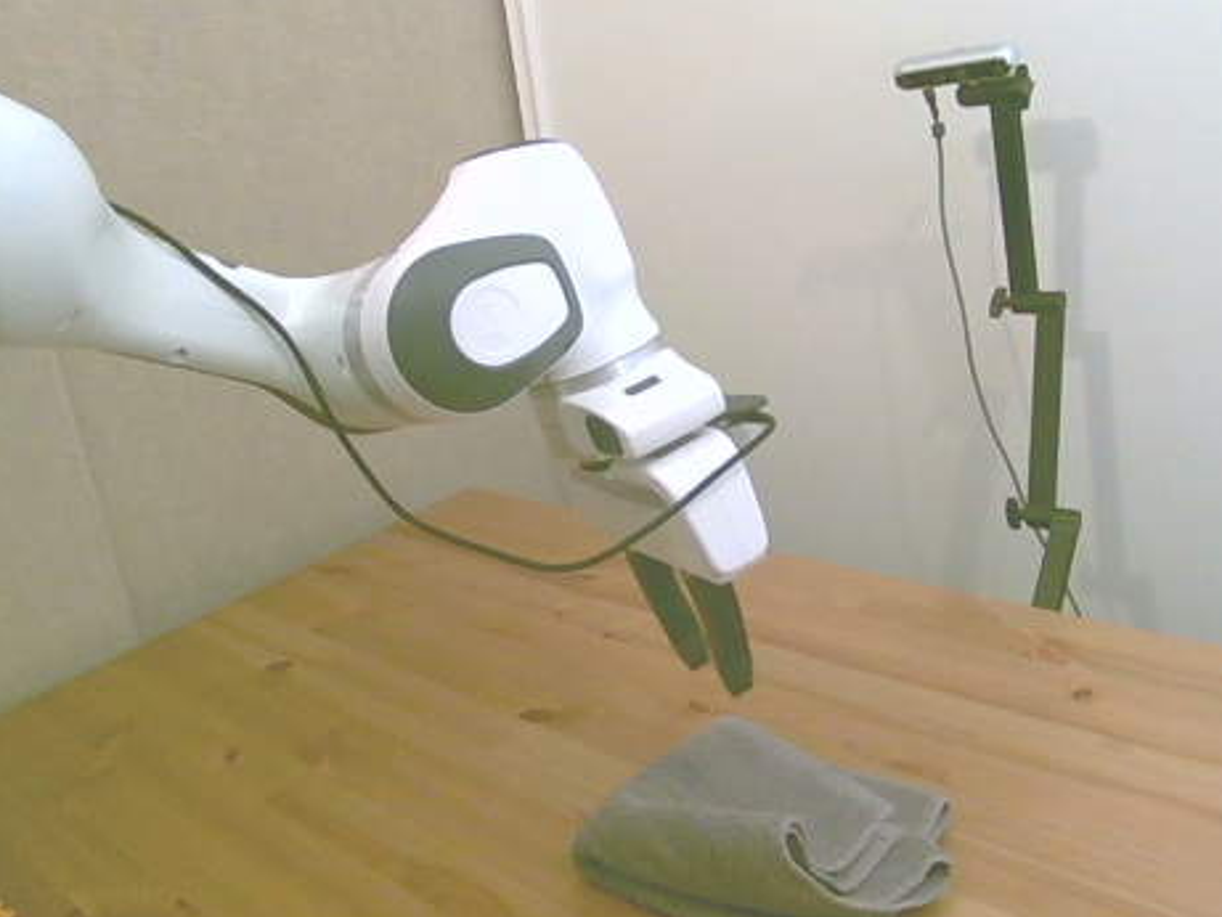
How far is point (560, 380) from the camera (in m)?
0.593
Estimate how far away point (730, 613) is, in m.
0.627
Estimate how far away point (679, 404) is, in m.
0.553
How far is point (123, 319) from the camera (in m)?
0.509
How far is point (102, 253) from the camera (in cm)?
45.6
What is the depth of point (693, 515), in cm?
54.4
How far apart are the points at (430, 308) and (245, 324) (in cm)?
12.8
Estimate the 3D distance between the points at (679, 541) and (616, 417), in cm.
8.2
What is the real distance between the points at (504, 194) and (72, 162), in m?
0.207
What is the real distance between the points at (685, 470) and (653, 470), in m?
0.017
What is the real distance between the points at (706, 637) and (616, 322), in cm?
20.0
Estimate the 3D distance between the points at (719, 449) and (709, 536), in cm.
4.6
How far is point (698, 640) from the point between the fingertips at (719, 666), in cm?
2.4
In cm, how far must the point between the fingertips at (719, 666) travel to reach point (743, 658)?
3.2
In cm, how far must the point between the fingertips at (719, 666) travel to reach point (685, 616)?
3.8
